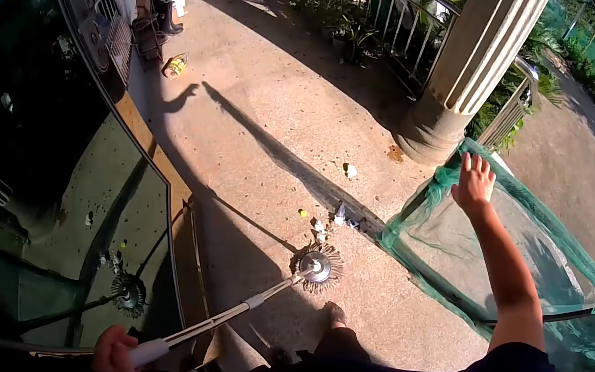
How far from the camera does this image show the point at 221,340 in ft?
3.413

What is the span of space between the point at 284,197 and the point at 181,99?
100.3cm

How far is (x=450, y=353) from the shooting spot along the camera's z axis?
1.051 metres

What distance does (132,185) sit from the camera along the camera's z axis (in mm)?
1310

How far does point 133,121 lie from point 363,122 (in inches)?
52.85

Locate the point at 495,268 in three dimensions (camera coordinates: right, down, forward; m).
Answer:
(0.309, 0.142, 0.332)

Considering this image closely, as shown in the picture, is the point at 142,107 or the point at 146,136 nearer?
the point at 146,136

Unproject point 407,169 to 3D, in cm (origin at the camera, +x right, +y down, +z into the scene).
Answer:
(65.3, -9.1, 150.9)

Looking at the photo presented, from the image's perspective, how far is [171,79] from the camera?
67.94 inches

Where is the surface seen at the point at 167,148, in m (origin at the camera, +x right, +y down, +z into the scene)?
(-0.791, -0.209, 1.485)

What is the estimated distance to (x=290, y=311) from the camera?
1.169 meters

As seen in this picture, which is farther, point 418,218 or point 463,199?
point 418,218

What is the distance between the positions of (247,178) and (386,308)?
39.30 inches

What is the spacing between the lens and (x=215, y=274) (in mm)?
1225

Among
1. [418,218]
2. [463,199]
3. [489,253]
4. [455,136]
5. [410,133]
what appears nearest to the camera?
[489,253]

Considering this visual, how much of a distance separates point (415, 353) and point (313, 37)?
91.68 inches

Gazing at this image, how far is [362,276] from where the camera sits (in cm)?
124.9

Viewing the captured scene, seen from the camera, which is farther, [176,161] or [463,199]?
[176,161]

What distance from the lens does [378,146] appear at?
5.202 ft

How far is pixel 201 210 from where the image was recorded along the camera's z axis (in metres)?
1.339

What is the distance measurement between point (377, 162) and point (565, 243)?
1.185 m

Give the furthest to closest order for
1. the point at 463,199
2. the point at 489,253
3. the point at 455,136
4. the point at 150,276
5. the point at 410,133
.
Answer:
the point at 410,133 > the point at 455,136 > the point at 150,276 > the point at 463,199 > the point at 489,253

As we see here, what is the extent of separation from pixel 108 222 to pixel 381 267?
1.471m
